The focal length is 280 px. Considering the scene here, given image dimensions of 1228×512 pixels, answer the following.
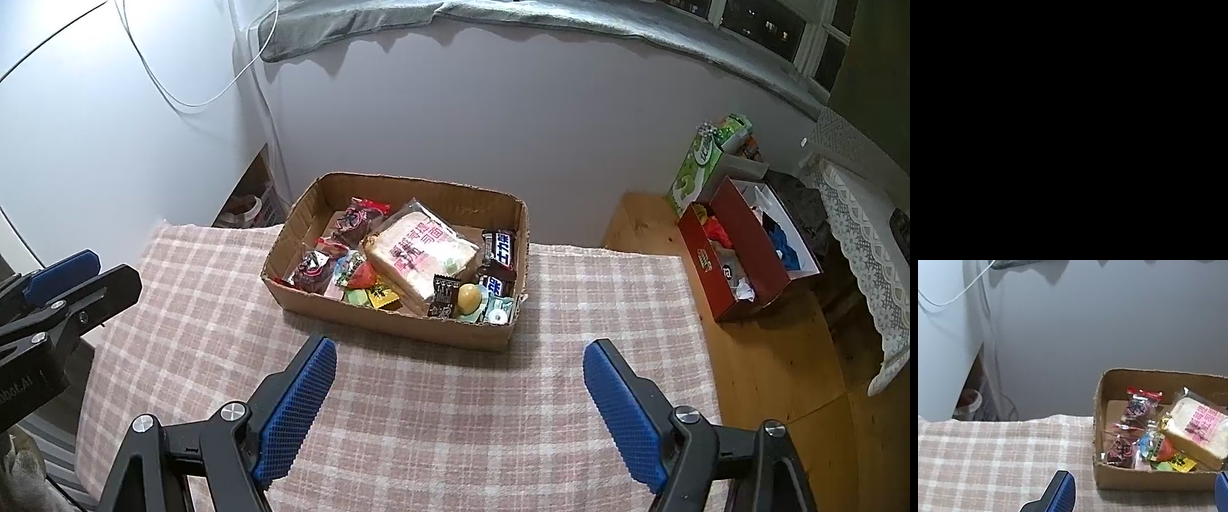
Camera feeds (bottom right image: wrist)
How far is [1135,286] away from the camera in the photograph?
0.710m

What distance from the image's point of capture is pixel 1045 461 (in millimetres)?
386

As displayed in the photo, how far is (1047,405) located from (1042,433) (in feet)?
2.013

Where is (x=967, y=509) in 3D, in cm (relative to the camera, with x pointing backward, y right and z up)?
(-33.8, -15.1, -15.8)

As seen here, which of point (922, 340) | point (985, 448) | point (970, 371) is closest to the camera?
point (985, 448)

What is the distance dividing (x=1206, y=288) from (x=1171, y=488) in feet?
1.958

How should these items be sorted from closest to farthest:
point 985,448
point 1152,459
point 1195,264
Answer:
1. point 1152,459
2. point 985,448
3. point 1195,264

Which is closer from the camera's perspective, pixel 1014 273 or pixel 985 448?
pixel 985 448

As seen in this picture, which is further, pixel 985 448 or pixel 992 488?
pixel 985 448

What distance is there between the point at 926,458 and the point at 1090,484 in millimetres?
263

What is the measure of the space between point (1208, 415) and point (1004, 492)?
30.3 centimetres

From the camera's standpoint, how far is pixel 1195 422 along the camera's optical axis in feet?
1.187

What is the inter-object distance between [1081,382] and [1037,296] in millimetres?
338

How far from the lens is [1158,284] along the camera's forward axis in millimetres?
699

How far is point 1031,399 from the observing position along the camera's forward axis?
1015 millimetres

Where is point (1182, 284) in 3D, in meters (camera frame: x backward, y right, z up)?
(-0.692, 0.283, 0.281)

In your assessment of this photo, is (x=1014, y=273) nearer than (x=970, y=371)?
Yes

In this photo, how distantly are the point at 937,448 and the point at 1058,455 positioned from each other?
20.1cm

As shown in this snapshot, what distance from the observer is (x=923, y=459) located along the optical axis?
0.395 m

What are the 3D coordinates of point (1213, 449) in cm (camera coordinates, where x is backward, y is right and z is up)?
(-33.4, 18.3, -8.5)

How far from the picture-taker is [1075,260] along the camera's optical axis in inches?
26.54

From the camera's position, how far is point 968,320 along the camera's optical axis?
0.726 m

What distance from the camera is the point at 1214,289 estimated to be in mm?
688
